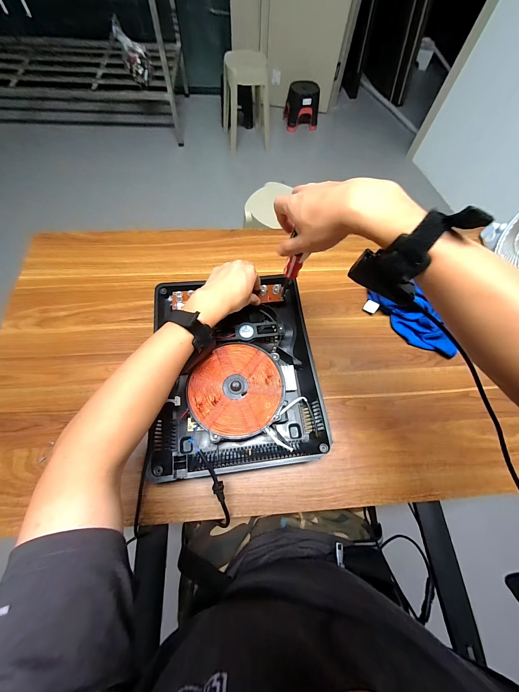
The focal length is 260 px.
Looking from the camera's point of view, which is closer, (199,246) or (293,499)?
(293,499)

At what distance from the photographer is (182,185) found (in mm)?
2122

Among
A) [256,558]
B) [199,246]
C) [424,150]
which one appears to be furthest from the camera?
[424,150]

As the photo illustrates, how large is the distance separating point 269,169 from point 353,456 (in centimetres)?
238.7

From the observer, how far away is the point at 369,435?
1.506 ft

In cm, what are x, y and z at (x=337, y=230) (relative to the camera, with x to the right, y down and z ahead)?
(7.6, -11.3, 25.8)

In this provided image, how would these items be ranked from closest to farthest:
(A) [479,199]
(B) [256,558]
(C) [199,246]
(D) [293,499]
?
(D) [293,499] < (B) [256,558] < (C) [199,246] < (A) [479,199]

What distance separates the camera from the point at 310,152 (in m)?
2.131

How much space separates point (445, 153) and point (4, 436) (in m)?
2.576

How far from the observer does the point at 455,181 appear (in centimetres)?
174.7

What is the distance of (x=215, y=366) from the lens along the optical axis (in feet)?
1.462

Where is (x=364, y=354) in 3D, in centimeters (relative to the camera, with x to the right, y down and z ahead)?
(20.6, 1.6, 51.7)

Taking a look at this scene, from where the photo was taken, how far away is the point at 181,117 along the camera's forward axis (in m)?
1.910

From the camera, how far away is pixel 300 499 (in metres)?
0.418

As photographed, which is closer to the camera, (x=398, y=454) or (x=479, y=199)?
(x=398, y=454)

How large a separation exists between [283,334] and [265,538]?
39.2 centimetres

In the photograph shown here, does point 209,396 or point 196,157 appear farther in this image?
point 196,157

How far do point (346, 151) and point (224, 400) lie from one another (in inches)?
98.13

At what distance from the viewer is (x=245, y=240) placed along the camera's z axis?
0.630 meters

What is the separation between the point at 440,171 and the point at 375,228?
226.4 cm

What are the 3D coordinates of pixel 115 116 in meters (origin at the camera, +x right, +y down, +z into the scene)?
(-1.033, -1.644, 1.891)

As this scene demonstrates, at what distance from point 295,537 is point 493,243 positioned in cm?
77.9

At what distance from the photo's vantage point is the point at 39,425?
45.6cm
